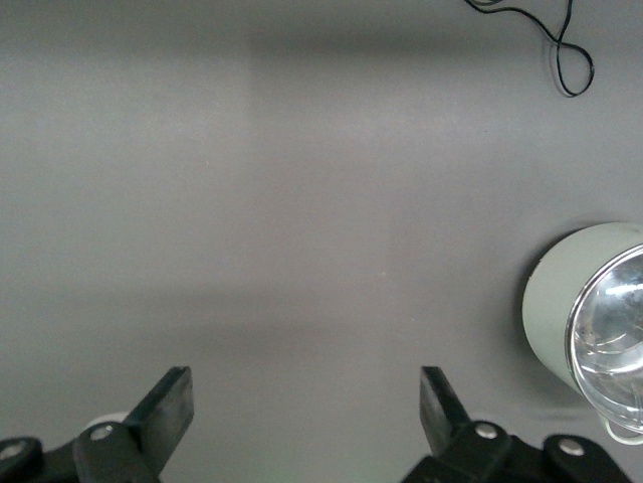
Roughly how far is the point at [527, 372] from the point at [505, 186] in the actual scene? 0.296 metres.
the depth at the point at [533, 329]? 0.543 metres.
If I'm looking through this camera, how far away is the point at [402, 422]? 0.629 metres.
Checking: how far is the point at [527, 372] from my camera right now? 0.610 metres.
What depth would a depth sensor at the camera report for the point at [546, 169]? 0.558 metres.
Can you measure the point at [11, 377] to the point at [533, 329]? 0.819 metres.
